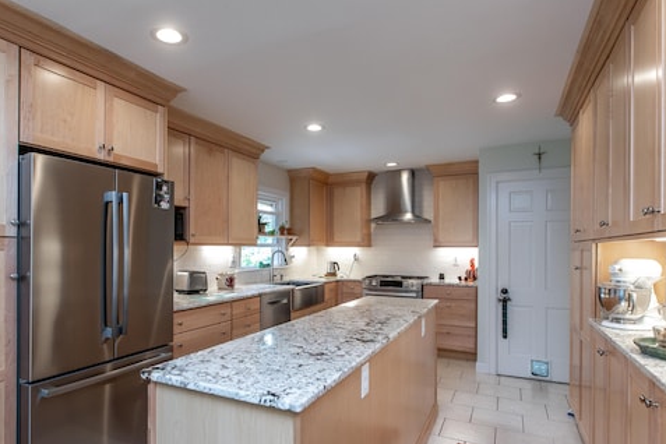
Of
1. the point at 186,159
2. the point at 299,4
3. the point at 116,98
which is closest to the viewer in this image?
the point at 299,4

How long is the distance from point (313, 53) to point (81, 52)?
4.13 feet

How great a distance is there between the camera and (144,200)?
244cm

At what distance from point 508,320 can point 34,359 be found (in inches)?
170

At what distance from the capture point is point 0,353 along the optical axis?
1752 mm

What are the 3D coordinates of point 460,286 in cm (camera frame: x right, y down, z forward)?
(147, 78, 503)

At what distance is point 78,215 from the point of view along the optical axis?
203 centimetres

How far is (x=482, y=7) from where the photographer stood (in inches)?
79.8

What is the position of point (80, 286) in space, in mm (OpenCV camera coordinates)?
(-1328, 340, 2017)

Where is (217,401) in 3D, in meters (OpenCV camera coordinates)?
(-0.35, 0.53, 1.16)

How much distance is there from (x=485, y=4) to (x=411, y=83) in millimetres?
866

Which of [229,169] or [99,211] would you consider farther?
[229,169]

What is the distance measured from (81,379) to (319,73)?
87.9 inches

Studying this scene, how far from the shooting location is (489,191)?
469cm

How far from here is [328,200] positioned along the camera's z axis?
6.14 meters

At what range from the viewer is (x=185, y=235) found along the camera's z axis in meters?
3.39

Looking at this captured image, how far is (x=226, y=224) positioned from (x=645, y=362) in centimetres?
322

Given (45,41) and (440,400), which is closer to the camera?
(45,41)

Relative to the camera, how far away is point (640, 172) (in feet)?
5.78

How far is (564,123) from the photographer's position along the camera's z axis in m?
3.92

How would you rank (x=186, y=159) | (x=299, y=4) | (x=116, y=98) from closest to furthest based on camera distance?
(x=299, y=4) → (x=116, y=98) → (x=186, y=159)

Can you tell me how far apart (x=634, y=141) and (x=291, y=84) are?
1.89 m

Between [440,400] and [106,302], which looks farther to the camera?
[440,400]
